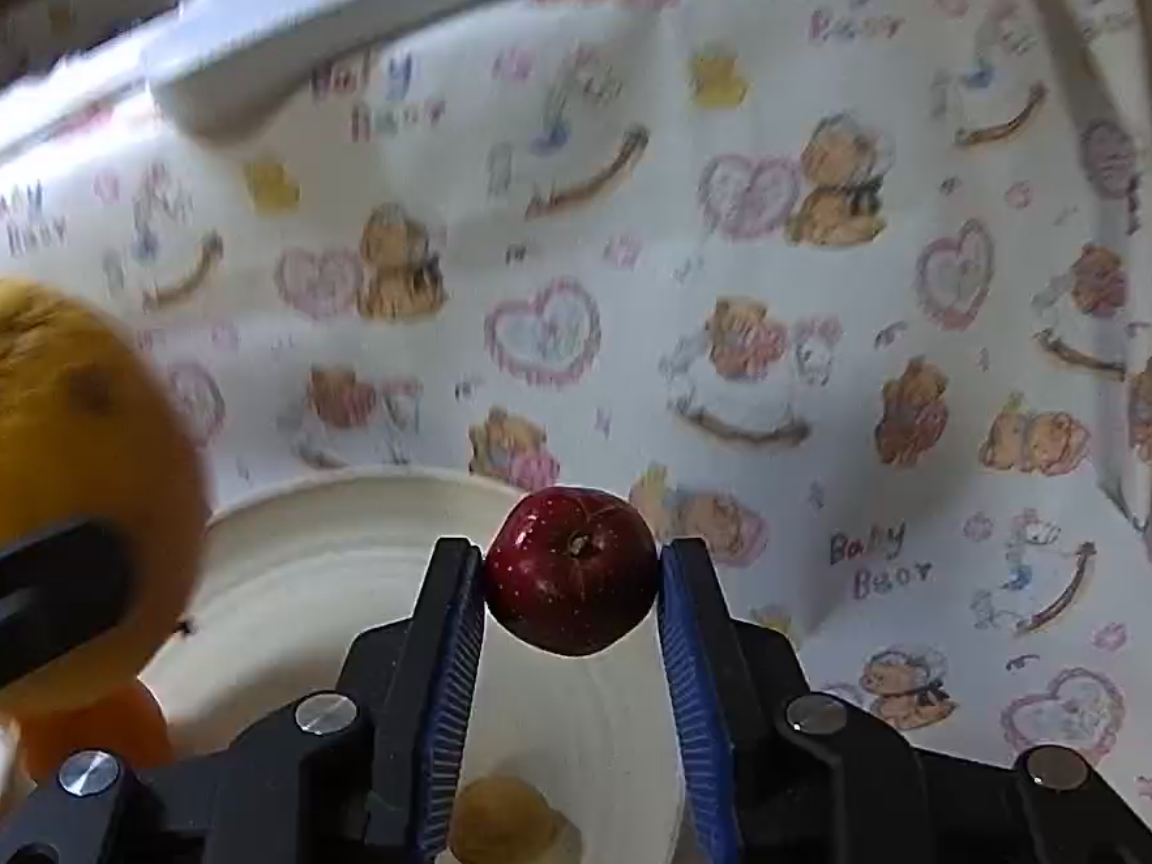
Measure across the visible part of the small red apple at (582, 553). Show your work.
Physical size ≈ 2.6 cm
Endpoints: (536, 646), (611, 495)
Size in the image = √((611 − 536)² + (646 − 495)²) = 169 px
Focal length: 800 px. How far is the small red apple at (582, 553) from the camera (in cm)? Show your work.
Distance = focal length × physical size / size in the image = 800 × 2.6 / 169 = 12.3 cm
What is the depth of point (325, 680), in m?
0.21
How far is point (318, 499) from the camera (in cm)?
24.8
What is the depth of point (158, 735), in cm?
18.4
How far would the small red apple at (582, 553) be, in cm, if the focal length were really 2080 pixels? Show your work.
Distance = focal length × physical size / size in the image = 2080 × 2.6 / 169 = 32.0 cm
